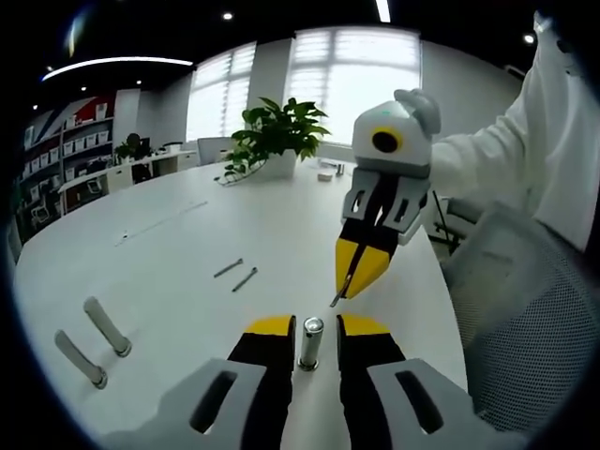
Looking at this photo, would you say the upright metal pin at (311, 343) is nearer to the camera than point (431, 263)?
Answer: Yes
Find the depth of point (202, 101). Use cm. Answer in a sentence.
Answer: Point (202, 101) sits 274.6 centimeters from the camera.
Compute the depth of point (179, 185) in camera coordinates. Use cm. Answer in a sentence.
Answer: From the lens, point (179, 185) is about 64.3 centimeters away.
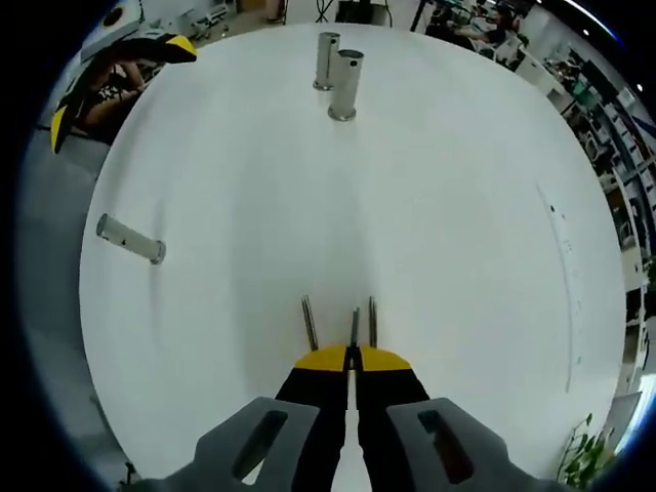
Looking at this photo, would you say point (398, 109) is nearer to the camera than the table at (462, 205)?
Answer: No
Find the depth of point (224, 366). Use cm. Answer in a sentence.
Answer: Point (224, 366) sits 11.1 centimeters from the camera.
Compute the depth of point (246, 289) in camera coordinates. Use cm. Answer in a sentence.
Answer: From the lens, point (246, 289) is about 12.5 centimeters away.
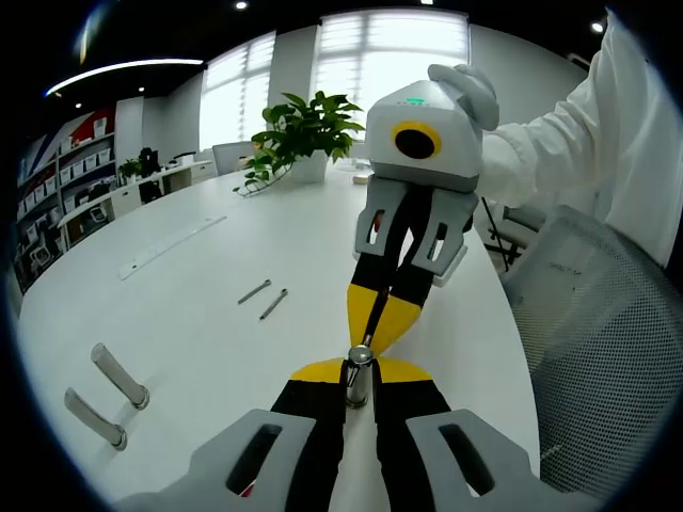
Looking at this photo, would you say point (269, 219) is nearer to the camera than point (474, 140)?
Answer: No
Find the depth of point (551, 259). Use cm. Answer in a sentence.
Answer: Point (551, 259) sits 22.4 centimeters from the camera.
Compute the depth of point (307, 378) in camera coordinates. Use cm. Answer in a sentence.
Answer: From the lens, point (307, 378) is about 8.7 centimeters away.
